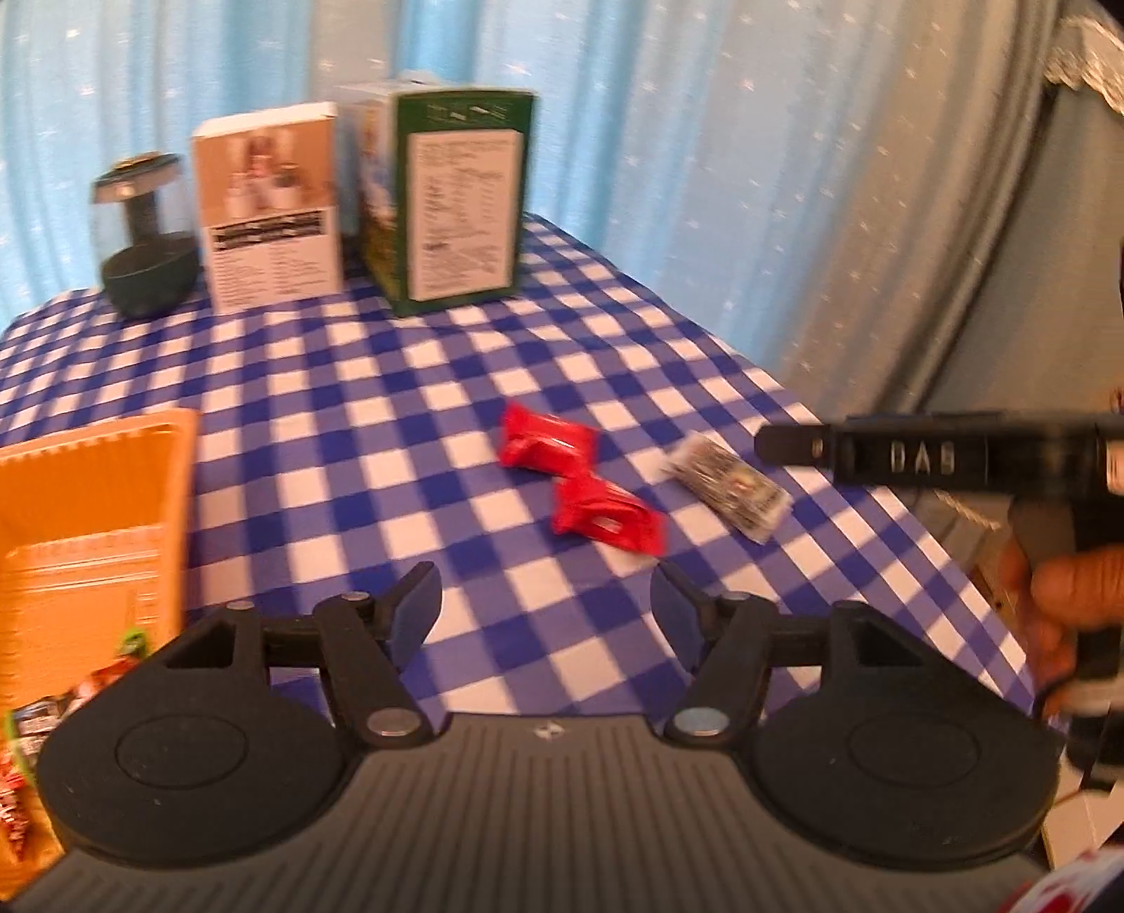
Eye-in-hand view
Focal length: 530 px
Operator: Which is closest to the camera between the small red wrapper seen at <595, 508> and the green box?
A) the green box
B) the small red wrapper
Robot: B
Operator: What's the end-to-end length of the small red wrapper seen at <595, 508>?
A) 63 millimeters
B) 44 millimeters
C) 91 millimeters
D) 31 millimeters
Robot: A
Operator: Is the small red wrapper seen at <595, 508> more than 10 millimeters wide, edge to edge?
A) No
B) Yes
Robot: B
